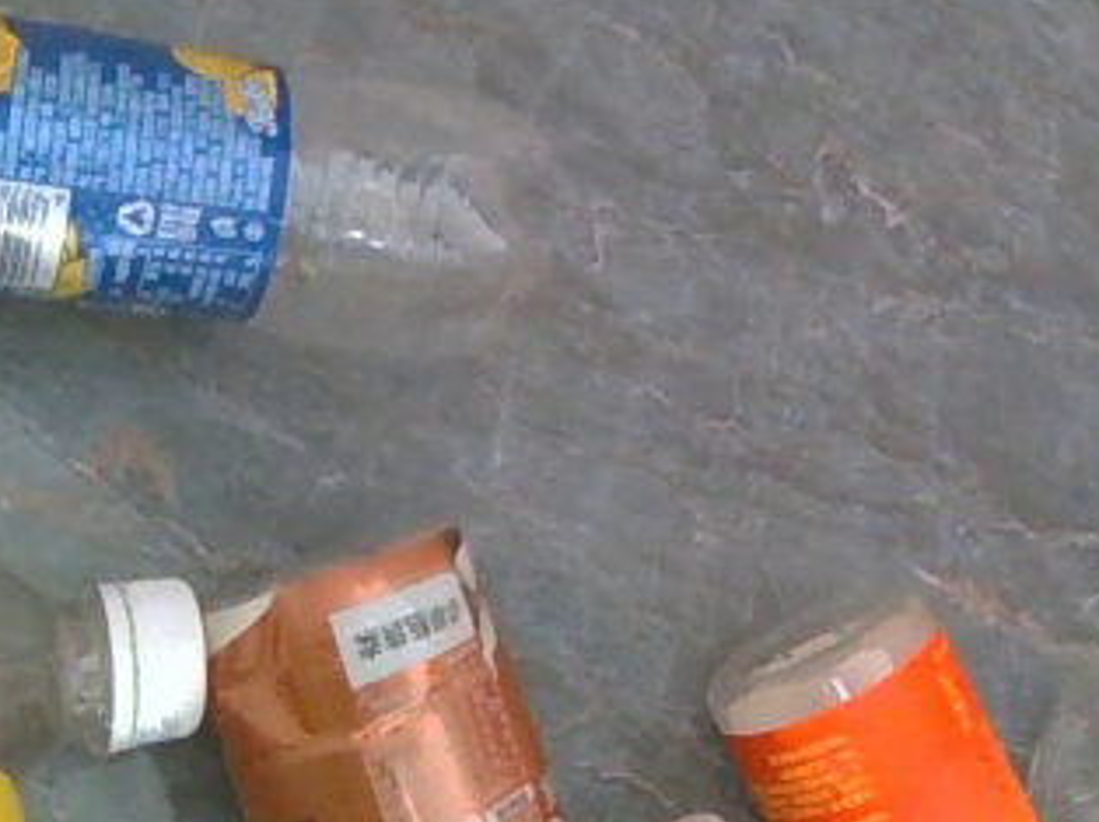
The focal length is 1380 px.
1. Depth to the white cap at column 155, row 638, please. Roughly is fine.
25 cm
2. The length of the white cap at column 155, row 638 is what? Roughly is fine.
3 cm
